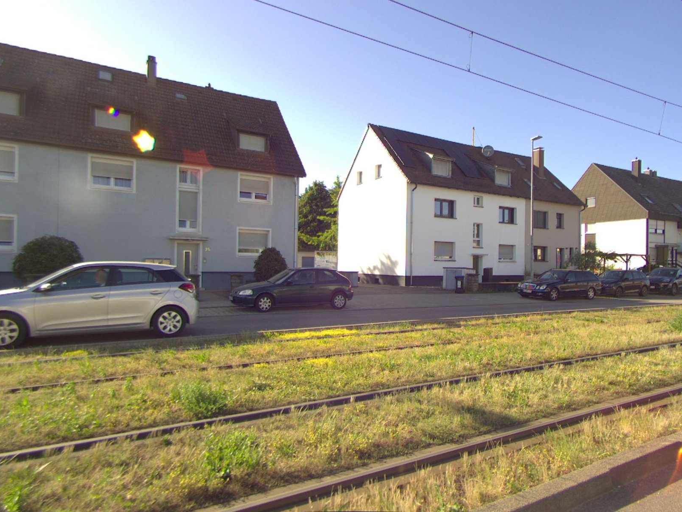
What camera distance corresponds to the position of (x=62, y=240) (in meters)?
16.3

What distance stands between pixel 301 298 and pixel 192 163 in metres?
11.0

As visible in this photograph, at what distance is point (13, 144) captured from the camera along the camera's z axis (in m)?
17.9

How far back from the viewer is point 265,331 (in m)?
9.45

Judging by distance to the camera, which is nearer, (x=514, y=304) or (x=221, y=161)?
(x=514, y=304)

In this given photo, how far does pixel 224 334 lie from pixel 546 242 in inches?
1256

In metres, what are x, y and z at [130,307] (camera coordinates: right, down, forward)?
(-3.98, 0.95, 8.09)

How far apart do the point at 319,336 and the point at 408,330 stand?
2.03m

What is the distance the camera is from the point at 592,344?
7.47m

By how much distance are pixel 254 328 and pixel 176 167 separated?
14005mm

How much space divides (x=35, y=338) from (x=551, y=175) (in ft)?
133

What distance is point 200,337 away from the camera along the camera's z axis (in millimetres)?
8690

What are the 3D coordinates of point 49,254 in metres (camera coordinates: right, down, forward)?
(-10.47, -0.06, 15.50)

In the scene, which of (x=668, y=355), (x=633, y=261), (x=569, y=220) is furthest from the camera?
(x=633, y=261)

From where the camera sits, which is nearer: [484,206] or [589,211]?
[484,206]

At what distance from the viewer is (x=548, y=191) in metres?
34.8

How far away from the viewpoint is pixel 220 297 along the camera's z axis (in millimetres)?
8890

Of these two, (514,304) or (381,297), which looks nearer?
(514,304)

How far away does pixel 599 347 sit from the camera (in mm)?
7303

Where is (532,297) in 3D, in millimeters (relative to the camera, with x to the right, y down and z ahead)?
(9393, 1953, 20189)

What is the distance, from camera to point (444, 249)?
29364 mm

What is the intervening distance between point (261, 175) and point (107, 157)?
7.16 meters

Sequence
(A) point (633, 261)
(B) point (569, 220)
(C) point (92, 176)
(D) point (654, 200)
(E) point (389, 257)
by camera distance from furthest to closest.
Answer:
(D) point (654, 200)
(A) point (633, 261)
(B) point (569, 220)
(E) point (389, 257)
(C) point (92, 176)
